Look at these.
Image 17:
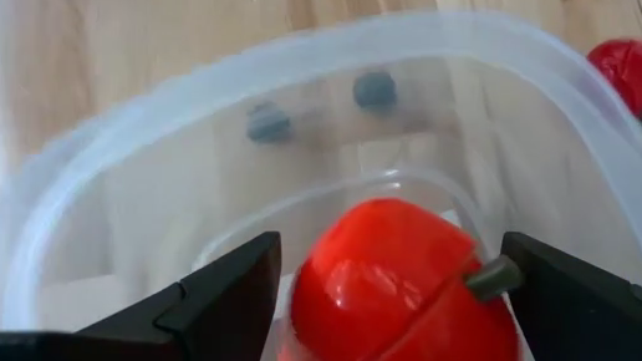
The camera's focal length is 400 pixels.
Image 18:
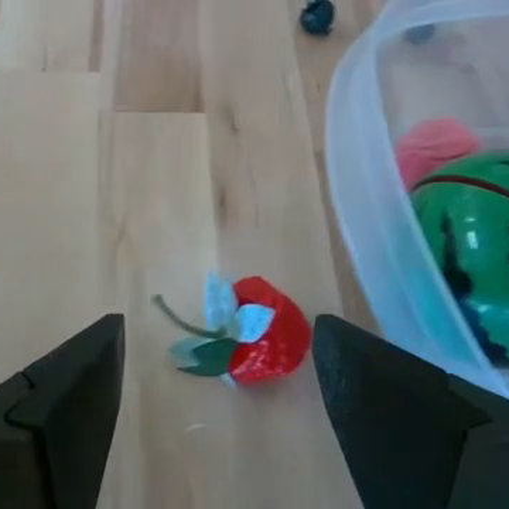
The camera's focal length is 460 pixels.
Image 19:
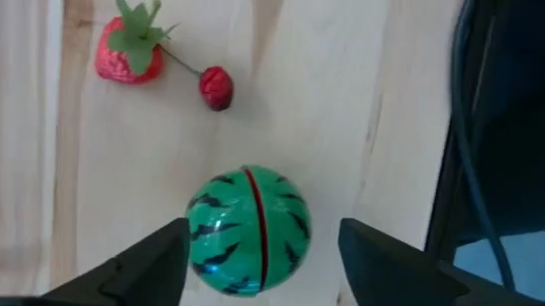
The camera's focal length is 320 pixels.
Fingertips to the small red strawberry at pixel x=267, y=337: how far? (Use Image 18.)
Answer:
roughly 1.1 in
